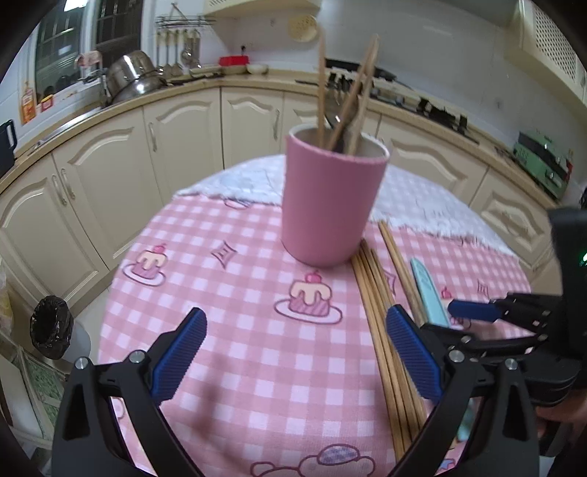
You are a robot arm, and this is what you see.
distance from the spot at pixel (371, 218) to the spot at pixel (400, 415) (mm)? I'd say 218 mm.
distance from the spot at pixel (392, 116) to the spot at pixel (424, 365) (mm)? I'd say 762 mm.
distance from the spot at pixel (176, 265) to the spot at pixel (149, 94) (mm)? I'd say 950 mm.
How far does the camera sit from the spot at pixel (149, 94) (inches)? That's 25.3 in.
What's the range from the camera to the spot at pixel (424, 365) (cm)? About 7.0 cm.
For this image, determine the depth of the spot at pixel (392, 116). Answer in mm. Estimated at 605 mm.
